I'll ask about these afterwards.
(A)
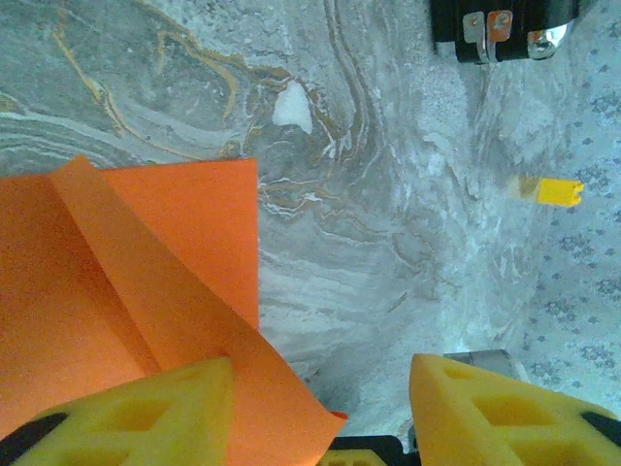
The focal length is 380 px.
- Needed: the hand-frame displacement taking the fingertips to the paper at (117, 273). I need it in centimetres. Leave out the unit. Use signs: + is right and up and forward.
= [-4.6, +2.6, +0.4]
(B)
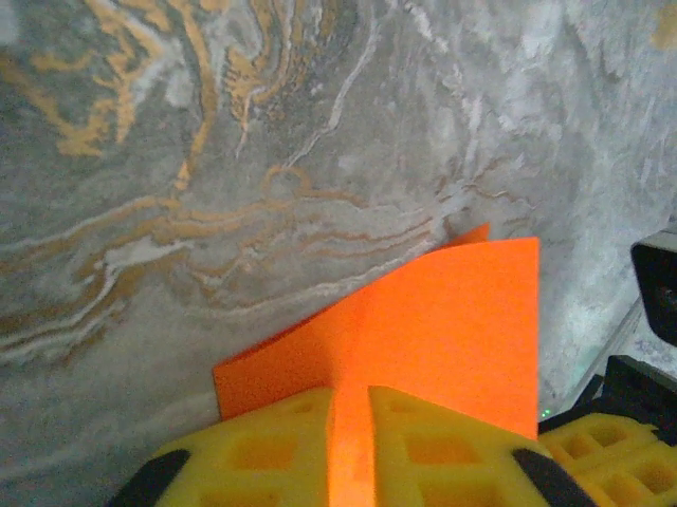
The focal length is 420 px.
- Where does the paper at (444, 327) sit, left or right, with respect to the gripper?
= right
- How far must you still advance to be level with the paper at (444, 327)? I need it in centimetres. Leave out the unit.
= 3.5
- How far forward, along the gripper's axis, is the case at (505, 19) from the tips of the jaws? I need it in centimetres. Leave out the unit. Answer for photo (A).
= 13.9
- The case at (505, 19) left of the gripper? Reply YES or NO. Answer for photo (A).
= NO
